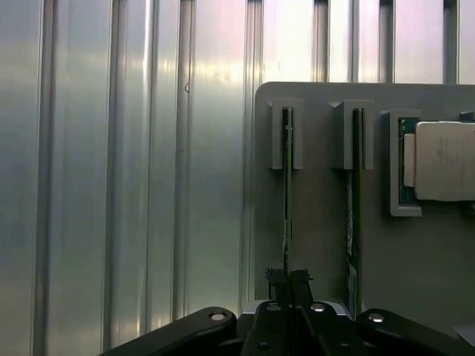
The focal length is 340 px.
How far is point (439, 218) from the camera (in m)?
0.19
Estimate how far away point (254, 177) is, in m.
0.20
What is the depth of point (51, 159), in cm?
19.3
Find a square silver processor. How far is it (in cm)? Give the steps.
Location: (448, 162)
Edges: (448, 121), (448, 201)
Size in pixels = 201 - 121 = 80 px
True size ~ 4.3 cm
Depth = focal length * true size / size in pixels = 340 * 4.3 / 80 = 18.3 cm
